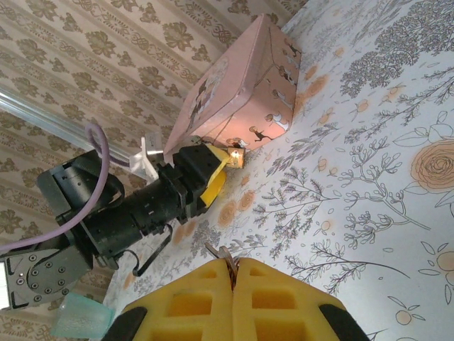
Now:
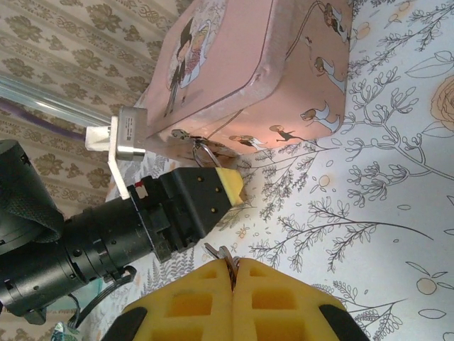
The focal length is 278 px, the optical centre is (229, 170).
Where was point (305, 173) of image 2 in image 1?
[310, 218]
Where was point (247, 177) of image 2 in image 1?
[261, 220]
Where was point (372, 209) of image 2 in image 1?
[363, 250]
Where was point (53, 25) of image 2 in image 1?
[108, 80]
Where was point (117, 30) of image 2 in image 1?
[160, 87]
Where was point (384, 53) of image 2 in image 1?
[377, 125]
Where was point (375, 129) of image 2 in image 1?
[368, 185]
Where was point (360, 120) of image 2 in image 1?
[356, 176]
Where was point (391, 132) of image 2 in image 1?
[380, 188]
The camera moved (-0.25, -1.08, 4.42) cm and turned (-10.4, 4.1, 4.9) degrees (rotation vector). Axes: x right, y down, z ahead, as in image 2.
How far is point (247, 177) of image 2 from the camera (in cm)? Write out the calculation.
In image 1: (261, 220)
Lens distortion: small
With the camera's turn undone = (261, 220) rotated by (10.4, -4.1, -4.9) degrees = (243, 167)
Shift in y = 167 - 177 = -10 px
Pixels from centre = 167 - 170 = -3 px
Depth = (focal length * move down - pixels from centre * move ahead) / shift = (278 * (-1.08) - (-3) * 4.42) / (-10) = (-300.24 - (-13.26)) / (-10) = -286.98 / (-10) = 28.7 cm
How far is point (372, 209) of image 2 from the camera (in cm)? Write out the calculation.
In image 1: (363, 250)
Lens distortion: small
With the camera's turn undone = (363, 250) rotated by (10.4, -4.1, -4.9) degrees = (339, 186)
Shift in x = 339 - 372 = -33 px
Pixels from centre = 339 - 229 = 110 px
Depth = (focal length * move right - pixels from centre * move ahead) / shift = (278 * (-0.25) - 110 * 4.42) / (-33) = (-69.5 - 486.2) / (-33) = -555.7 / (-33) = 16.8 cm
